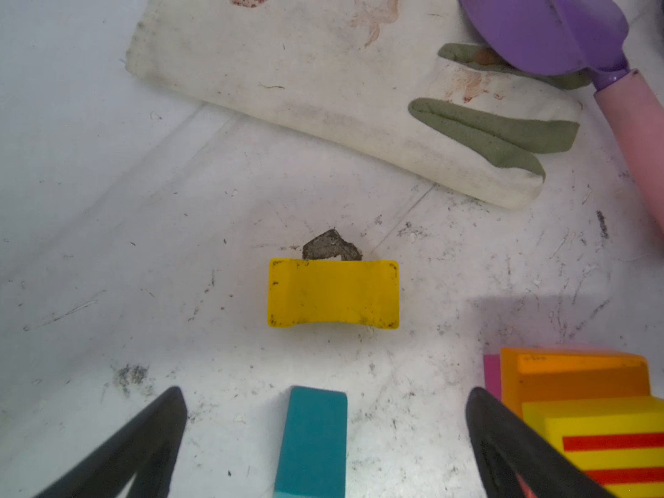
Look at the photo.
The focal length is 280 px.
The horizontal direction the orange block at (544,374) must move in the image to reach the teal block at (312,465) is left.
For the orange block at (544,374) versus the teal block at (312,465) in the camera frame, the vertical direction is up.
